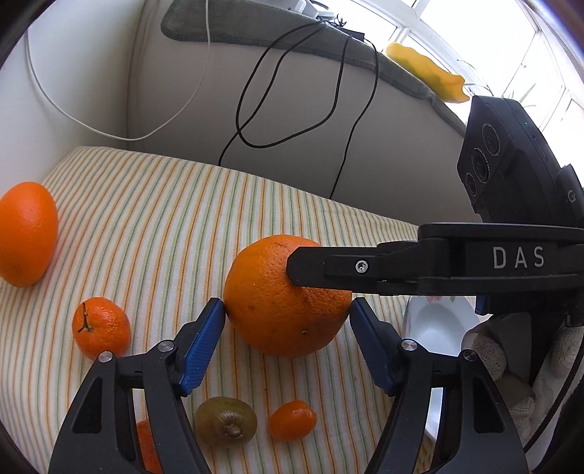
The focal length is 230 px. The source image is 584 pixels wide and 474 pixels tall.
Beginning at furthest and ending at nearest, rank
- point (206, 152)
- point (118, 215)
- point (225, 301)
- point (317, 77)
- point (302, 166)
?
point (302, 166) → point (206, 152) → point (317, 77) → point (118, 215) → point (225, 301)

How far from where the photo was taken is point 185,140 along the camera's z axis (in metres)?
0.304

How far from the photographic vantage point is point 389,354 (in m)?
0.069

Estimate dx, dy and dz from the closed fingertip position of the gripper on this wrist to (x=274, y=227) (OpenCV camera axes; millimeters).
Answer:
(-11, -48, 63)

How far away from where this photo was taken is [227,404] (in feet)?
0.288

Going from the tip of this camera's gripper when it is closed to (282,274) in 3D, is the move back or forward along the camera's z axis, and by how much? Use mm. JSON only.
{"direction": "back", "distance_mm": 23}

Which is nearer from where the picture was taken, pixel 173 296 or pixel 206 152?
pixel 173 296

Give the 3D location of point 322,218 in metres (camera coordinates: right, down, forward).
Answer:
(0.035, -0.024, 0.225)

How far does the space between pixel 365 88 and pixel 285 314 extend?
32.4 centimetres

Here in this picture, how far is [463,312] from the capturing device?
0.643ft

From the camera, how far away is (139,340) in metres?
0.103

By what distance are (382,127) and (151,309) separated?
388mm

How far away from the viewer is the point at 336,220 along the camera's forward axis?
234 mm

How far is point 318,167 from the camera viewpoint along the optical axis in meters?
0.376

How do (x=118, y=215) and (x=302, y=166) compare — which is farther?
(x=302, y=166)

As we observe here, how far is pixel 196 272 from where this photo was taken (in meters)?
0.144

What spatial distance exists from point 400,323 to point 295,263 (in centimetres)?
14.6

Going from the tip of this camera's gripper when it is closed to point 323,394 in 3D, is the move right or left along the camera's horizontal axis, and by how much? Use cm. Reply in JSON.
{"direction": "right", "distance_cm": 2.5}

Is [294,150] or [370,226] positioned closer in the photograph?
[370,226]

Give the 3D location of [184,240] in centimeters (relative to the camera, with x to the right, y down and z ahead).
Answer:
(-7.6, -0.2, 15.4)

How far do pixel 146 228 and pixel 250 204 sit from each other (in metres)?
0.095

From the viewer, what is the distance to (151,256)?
136 millimetres

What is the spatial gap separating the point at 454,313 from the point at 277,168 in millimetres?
339

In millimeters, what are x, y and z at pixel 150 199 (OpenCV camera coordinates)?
(-116, -36, 161)

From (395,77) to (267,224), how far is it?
30.4 cm

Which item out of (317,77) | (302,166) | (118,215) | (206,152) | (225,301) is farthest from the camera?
(302,166)

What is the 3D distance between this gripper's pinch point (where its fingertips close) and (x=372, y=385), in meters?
0.099
